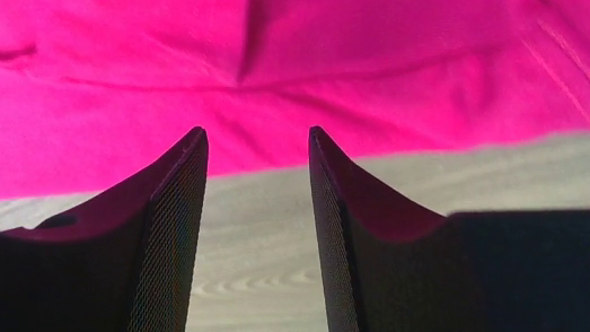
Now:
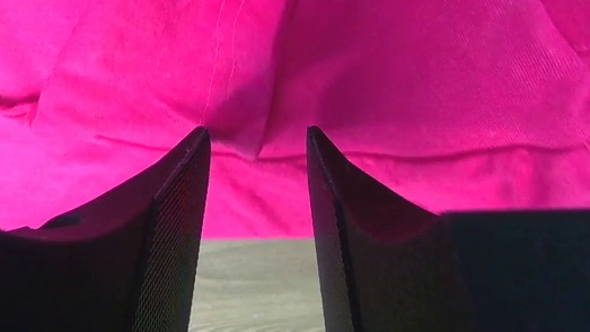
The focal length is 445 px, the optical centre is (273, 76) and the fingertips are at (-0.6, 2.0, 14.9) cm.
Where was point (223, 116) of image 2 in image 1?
[207, 48]
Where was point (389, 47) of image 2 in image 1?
out of view
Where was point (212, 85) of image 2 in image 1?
[196, 16]
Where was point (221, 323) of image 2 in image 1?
[216, 275]
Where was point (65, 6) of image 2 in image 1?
out of view
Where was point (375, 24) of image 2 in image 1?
out of view
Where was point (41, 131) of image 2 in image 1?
[39, 82]
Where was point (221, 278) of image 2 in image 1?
[213, 226]
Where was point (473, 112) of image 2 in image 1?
[425, 22]
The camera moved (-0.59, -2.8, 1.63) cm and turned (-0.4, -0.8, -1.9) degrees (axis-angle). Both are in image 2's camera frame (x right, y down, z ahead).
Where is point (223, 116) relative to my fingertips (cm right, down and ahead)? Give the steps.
In image 1: (207, 48)
Lens distortion: small
Corrected for the turn = (207, 48) rotated by (0.4, 0.8, 1.9) degrees = (214, 43)
Disparity in y = 43 − 116 = -73 px
Pixels from centre = 43 − 76 = -33 px
Depth = (focal length × move down − pixels from centre × move ahead) ÷ disparity = (445 × (-2.8) − (-33) × 1.63) ÷ (-73) = (-1246 − (-53.79)) ÷ (-73) = -1192.21 ÷ (-73) = 16.3 cm
Right of the camera = (x − centre x) × depth ÷ focal length = (223 − 273) × 16.3 ÷ 445 = -1.8 cm
Down from the camera = (y − centre y) × depth ÷ focal length = (116 − 76) × 16.3 ÷ 445 = 1.5 cm
From the fingertips = (right, down, depth) − fingertips = (-1.8, 1.5, 16.3) − (-0.6, 2.0, 14.9) = (-1.2, -0.5, 1.4) cm
Between the fingers? maybe
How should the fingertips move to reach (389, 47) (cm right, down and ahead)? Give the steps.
In image 1: out of view, so can't triangulate
Estimated depth ≈ 13.2 cm
Right of the camera = (x − centre x) × depth ÷ focal length = (389 − 273) × 13.2 ÷ 445 = 3.4 cm
Down from the camera = (y − centre y) × depth ÷ focal length = (47 − 76) × 13.2 ÷ 445 = -0.9 cm
From the fingertips = (right, down, depth) − fingertips = (3.4, -0.9, 13.2) − (-0.6, 2.0, 14.9) = (4.0, -2.9, -1.7) cm
Between the fingers? no
